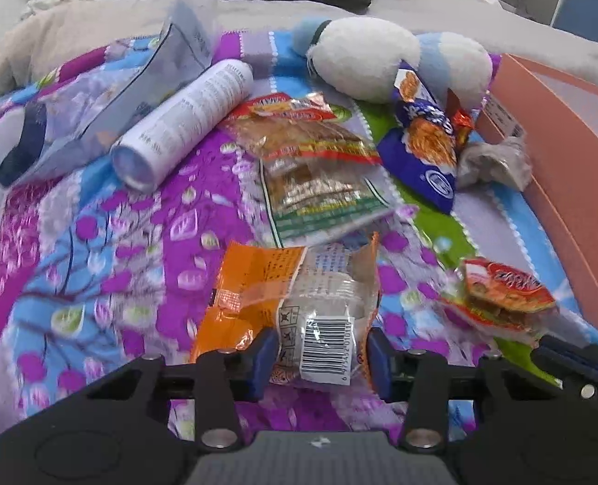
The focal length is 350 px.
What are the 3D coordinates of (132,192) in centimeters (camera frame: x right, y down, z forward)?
(-15.8, -4.8, 30.0)

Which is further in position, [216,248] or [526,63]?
[526,63]

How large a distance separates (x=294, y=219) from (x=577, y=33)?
2.050m

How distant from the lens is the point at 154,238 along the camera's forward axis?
25.6 cm

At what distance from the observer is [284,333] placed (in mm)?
139

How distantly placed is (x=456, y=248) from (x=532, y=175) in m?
0.137

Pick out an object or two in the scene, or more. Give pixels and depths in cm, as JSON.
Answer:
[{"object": "blue noodle bag", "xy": [425, 150], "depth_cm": 29.9}, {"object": "pale plastic pouch", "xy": [106, 108], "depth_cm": 26.2}, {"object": "crumpled silver wrapper", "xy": [495, 163], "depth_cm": 28.3}, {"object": "white spray can", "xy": [184, 122], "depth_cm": 30.4}]

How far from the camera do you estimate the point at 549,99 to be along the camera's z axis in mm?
253

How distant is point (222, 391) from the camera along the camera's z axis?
0.079 metres

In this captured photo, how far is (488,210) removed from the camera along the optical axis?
30.4 cm

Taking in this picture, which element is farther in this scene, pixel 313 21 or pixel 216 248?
pixel 313 21

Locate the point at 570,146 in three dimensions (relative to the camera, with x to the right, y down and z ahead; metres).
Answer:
(0.246, -0.092, 0.237)

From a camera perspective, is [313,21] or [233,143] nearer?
[233,143]

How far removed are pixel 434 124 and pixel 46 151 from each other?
38.7 cm

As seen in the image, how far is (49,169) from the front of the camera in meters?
0.264

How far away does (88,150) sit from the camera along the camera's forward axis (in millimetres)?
280

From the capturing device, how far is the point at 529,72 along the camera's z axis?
27.6 cm

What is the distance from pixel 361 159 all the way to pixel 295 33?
231 mm
